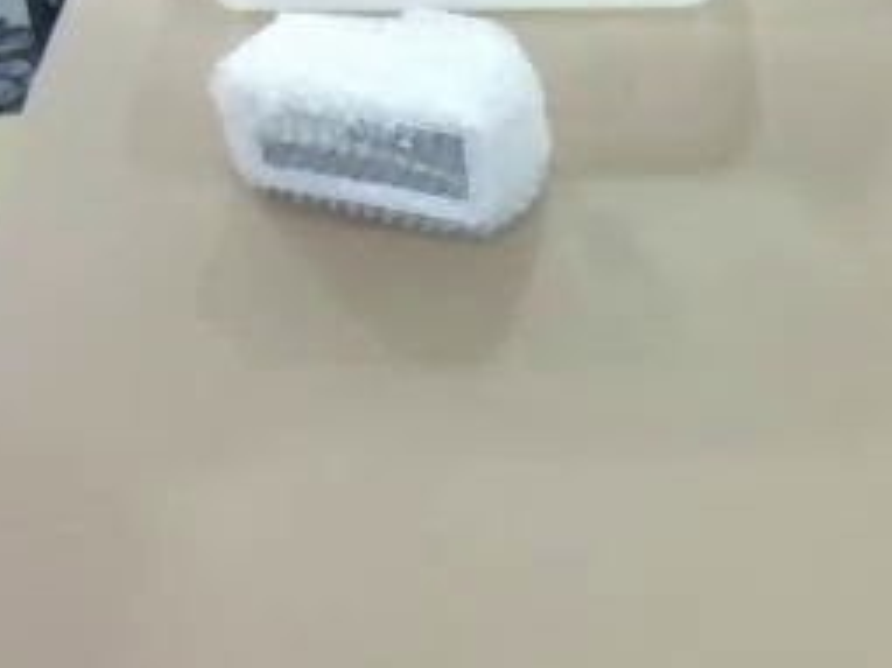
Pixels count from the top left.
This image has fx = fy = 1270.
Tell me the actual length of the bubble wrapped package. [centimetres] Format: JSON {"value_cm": 15.1}
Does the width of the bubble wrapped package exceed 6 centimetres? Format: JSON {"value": true}
